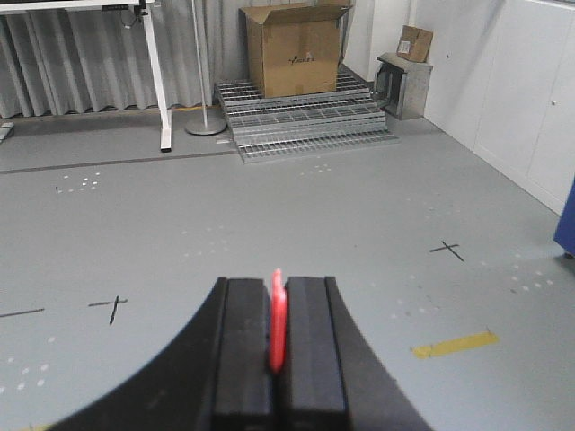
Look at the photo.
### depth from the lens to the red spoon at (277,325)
~115 mm

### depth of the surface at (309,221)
~1931 mm

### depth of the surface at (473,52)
~2393 mm

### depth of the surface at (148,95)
~3064 mm

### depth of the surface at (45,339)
~1391 mm

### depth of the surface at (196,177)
~2290 mm

